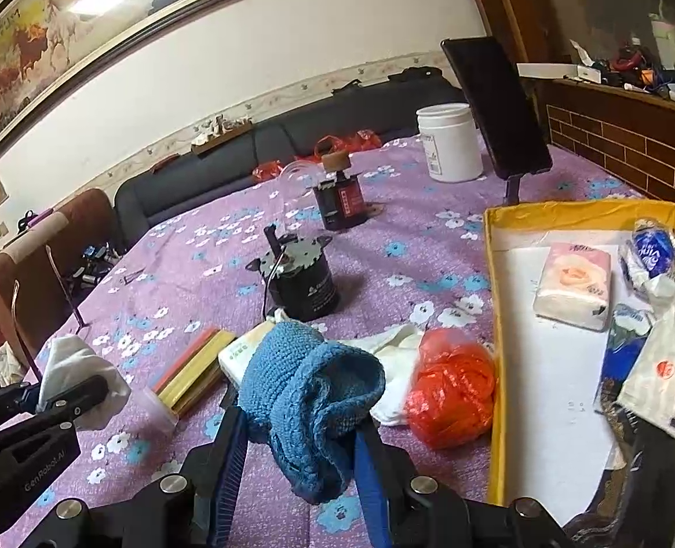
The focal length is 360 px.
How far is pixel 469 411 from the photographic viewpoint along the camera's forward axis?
0.528 ft

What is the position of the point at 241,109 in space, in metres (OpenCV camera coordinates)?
(-0.455, -0.851, 1.636)

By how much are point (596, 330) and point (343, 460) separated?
0.204 meters

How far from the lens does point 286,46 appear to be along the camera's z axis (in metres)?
1.503

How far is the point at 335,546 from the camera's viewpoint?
0.443ft

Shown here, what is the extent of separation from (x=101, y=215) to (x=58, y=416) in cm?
187.8

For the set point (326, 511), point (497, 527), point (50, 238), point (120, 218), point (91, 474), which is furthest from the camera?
point (120, 218)

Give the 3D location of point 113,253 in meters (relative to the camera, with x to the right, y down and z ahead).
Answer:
(-1.105, -0.136, 1.532)

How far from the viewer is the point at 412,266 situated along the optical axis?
0.328 metres

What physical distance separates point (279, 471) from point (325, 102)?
163.8 cm

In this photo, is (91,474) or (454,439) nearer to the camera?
(454,439)

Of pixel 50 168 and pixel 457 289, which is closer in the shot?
pixel 457 289

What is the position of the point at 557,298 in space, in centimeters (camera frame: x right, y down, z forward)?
(15.0, 1.1, 20.9)

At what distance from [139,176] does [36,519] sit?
1793 millimetres

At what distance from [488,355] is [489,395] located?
26mm

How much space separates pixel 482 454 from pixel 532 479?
0.032 metres

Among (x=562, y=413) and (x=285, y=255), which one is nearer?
(x=562, y=413)

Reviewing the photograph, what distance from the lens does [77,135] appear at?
1.546m

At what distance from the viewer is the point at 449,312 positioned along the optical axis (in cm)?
25.1

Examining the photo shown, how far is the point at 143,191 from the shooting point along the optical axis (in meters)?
1.560

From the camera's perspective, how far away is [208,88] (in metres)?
1.563

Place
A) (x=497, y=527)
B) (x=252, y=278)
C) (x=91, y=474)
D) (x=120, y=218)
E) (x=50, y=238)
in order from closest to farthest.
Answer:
1. (x=497, y=527)
2. (x=91, y=474)
3. (x=252, y=278)
4. (x=50, y=238)
5. (x=120, y=218)

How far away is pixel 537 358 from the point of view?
199 millimetres
